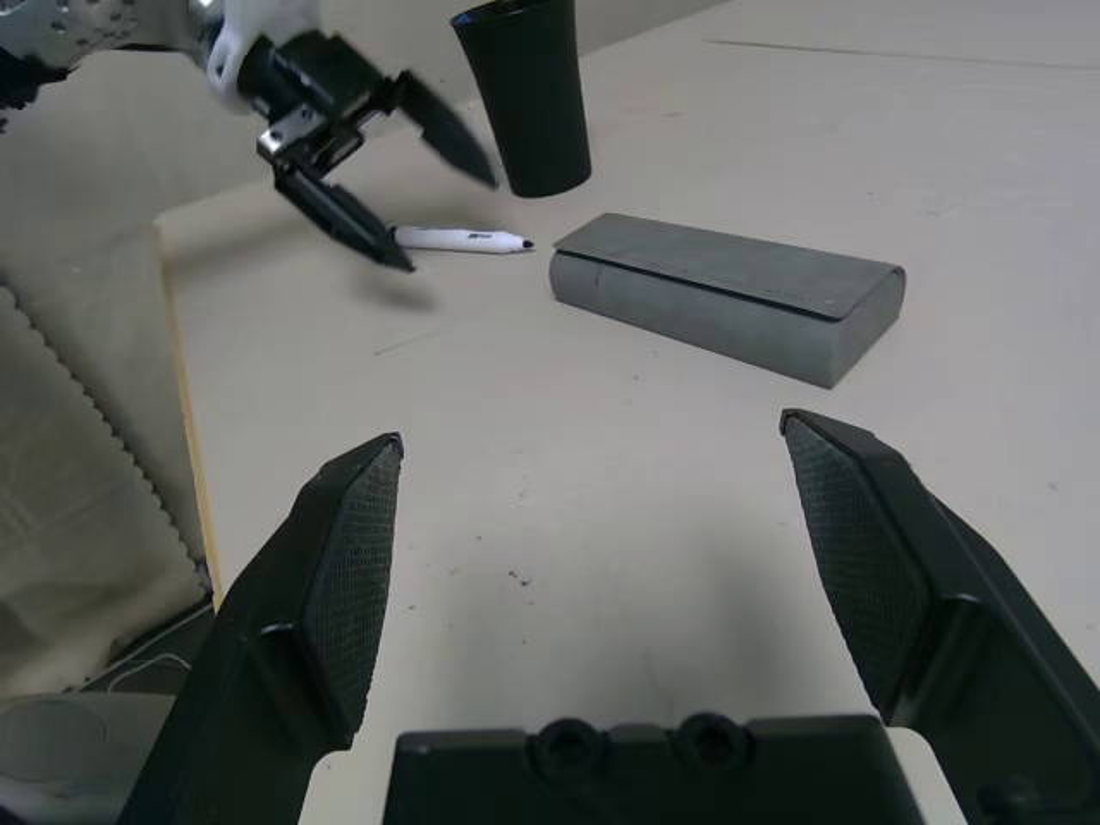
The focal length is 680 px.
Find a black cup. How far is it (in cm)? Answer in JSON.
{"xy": [518, 42], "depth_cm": 36.8}
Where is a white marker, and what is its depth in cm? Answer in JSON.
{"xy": [475, 244], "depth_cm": 38.7}
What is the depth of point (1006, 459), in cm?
20.0
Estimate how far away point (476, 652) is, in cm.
19.5
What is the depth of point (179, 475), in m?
1.00
